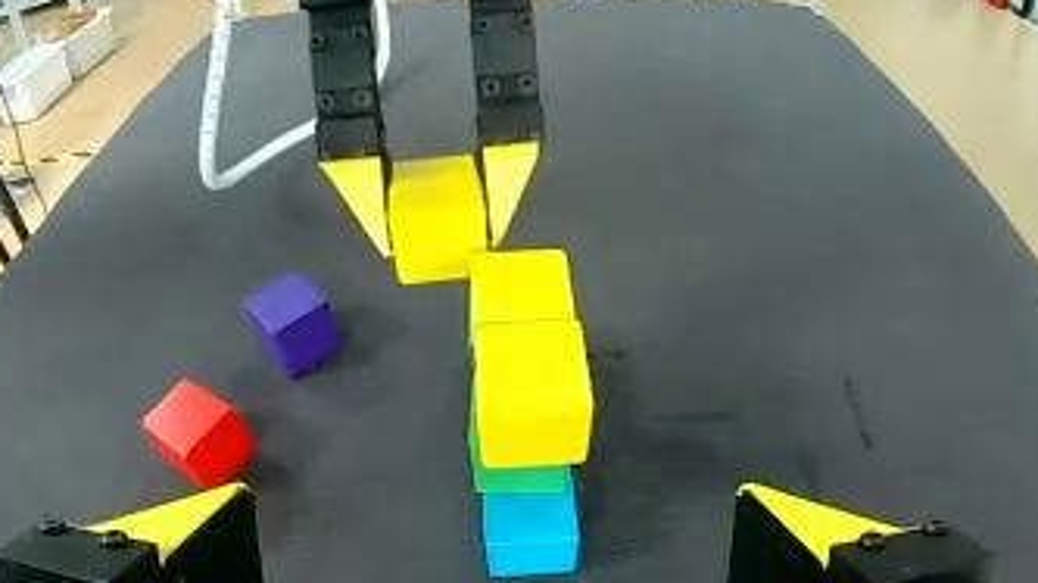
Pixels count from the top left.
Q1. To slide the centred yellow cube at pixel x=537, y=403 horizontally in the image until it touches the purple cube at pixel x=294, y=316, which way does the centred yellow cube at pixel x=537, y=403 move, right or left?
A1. Left

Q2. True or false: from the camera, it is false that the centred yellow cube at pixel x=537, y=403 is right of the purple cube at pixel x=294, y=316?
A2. False

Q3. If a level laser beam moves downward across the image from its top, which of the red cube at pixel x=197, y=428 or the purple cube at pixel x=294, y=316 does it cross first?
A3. The purple cube

